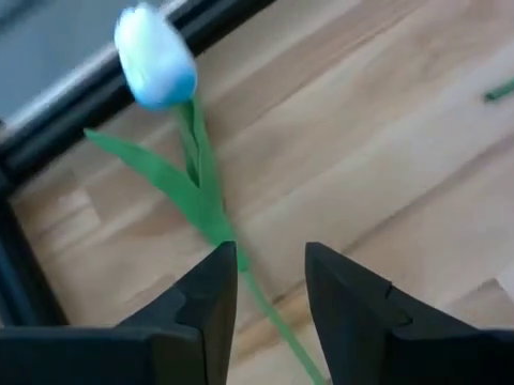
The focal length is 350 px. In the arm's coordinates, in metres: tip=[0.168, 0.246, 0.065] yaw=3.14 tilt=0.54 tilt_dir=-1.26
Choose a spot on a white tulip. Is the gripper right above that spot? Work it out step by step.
White tulip: at (155, 70)
Going straight down, the gripper lands at: (287, 254)
Offset right in the picture ≈ -0.054 m
Offset up in the picture ≈ 0.083 m
Picture right, in the arm's axes = (cos(yaw), sin(yaw)) = (cos(3.14), sin(3.14)) = (-1.000, 0.002)
Picture up, in the arm's axes = (-sin(yaw), cos(yaw)) = (-0.002, -1.000)
Move = offset right × picture right + offset up × picture up = -0.054 × (-1.000, 0.002) + 0.083 × (-0.002, -1.000) = (0.054, -0.083) m
Goal = tip + move = (0.168, 0.246) + (0.054, -0.083) = (0.222, 0.163) m
Length of the move = √(0.054² + (-0.083)²) = 0.099 m
Lined up (within 0.02 m)? 0.099 ≥ 0.02, so no
